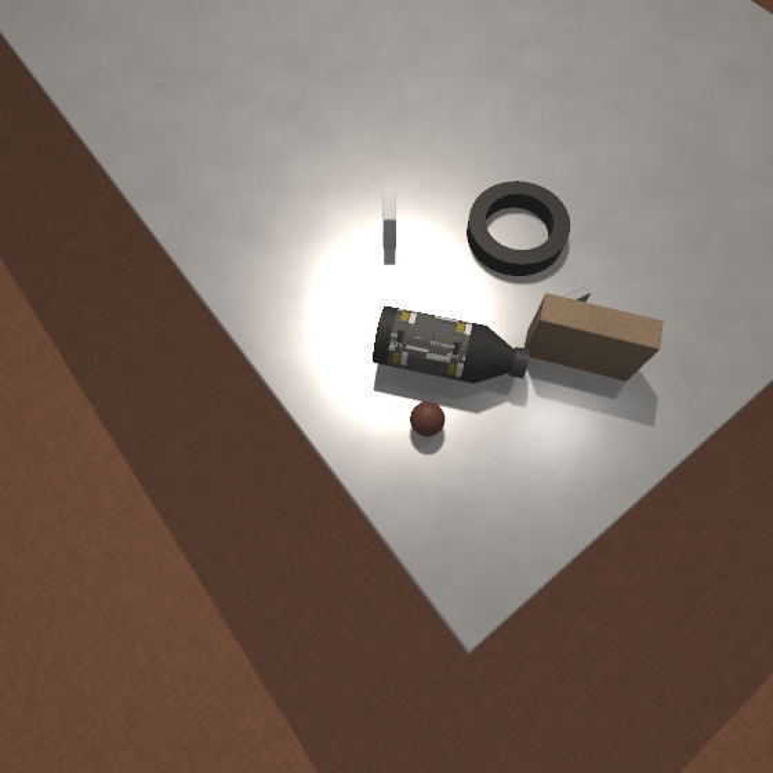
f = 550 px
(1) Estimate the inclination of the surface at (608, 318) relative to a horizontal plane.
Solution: 0°
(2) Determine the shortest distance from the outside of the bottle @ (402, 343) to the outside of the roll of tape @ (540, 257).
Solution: 89 millimetres
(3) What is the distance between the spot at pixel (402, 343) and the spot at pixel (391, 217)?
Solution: 149 millimetres
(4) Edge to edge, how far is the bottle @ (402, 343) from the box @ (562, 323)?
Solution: 8 millimetres
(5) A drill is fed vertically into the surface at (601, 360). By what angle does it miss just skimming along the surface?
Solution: 0°
